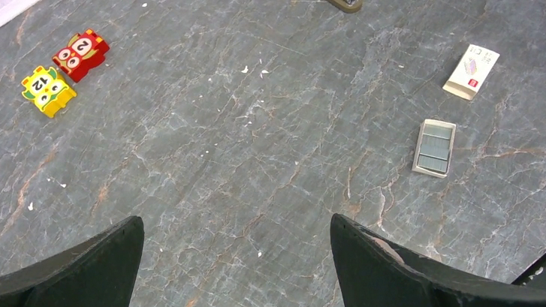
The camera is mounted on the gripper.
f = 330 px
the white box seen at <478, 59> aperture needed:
0.03 meters
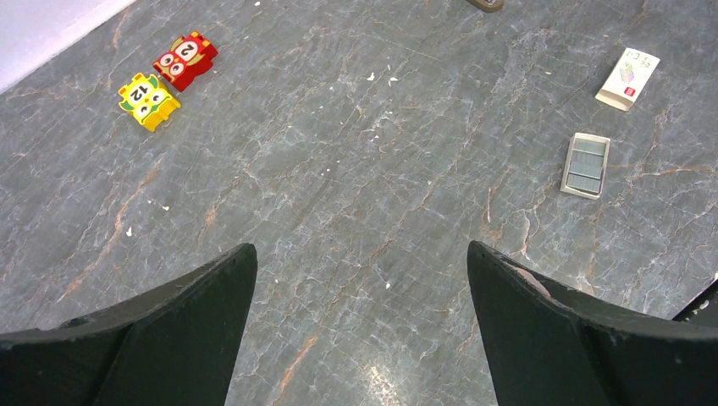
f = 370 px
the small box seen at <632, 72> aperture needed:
0.03 meters
